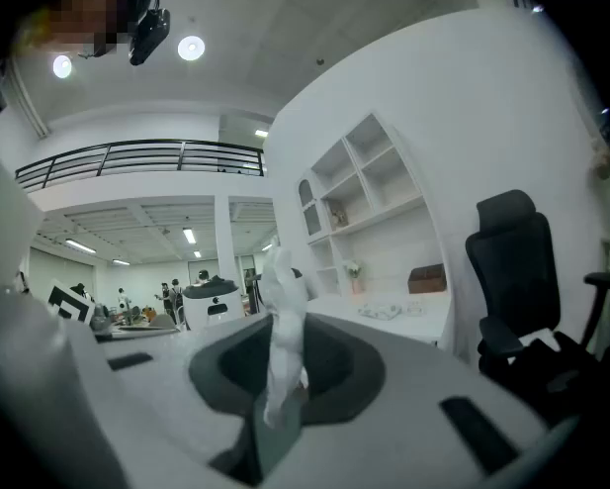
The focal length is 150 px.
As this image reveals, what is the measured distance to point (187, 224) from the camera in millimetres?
2779

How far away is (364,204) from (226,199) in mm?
1870

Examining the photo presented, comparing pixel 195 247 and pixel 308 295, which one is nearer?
pixel 308 295

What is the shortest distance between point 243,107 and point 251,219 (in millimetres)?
2759

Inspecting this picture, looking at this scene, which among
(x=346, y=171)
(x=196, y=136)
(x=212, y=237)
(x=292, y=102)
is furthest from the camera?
(x=212, y=237)

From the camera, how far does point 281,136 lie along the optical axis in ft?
6.57

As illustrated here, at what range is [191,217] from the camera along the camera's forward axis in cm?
258.0

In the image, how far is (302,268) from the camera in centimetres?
190.1

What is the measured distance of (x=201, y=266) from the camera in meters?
4.03

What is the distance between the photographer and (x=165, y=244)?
3.32m

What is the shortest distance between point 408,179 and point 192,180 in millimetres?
2513

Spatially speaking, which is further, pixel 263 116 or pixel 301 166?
pixel 263 116

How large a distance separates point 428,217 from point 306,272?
1.38 m

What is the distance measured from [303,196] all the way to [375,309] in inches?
43.26

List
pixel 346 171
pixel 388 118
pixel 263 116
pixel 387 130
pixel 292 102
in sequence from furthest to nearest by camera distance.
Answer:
1. pixel 263 116
2. pixel 292 102
3. pixel 346 171
4. pixel 388 118
5. pixel 387 130

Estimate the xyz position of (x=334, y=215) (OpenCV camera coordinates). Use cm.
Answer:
(24.3, -23.7, 119.5)

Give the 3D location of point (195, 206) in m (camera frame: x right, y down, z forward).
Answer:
(-2.003, -0.696, 2.284)

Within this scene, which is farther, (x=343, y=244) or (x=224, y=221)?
(x=224, y=221)

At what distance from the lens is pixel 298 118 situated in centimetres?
161.8

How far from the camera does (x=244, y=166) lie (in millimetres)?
2442

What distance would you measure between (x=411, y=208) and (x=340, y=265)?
642 millimetres

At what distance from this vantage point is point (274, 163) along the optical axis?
7.410ft

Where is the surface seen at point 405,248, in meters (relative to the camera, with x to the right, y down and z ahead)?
(0.685, 0.032, 0.915)
